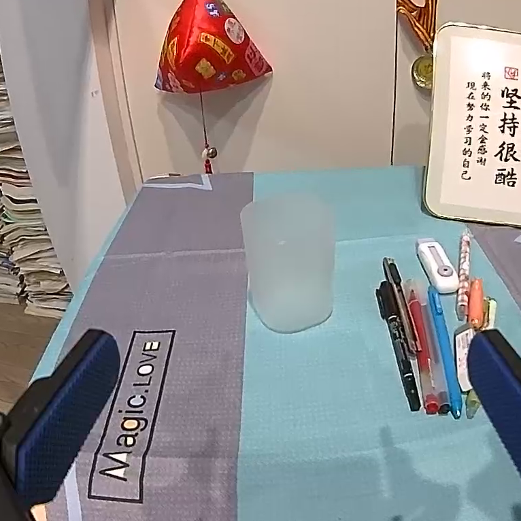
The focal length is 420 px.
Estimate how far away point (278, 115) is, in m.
0.778
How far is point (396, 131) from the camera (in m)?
0.790
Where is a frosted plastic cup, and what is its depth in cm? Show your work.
Pixel: (302, 290)
Opposite edges: (284, 194), (299, 330)
Size in the image = √((299 − 284)² + (330 − 194)²) = 137 px
Physical size ≈ 11.4 cm
Distance = focal length × physical size / size in the image = 420 × 11.4 / 137 = 34.9 cm
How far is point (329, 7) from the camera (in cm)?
67.2
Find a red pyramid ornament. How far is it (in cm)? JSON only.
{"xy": [207, 51], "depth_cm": 58.2}
